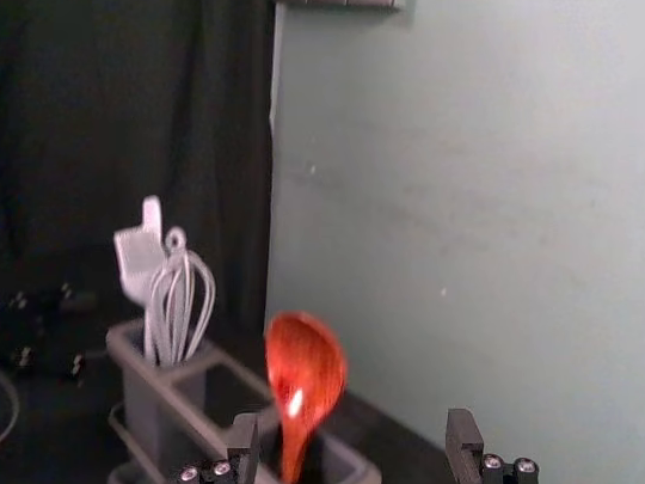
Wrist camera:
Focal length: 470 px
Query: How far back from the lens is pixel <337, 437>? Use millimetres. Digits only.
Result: 511
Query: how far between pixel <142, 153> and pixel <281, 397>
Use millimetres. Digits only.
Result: 711
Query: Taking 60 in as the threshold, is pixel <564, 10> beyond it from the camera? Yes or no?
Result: No
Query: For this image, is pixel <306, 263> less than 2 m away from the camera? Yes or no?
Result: Yes
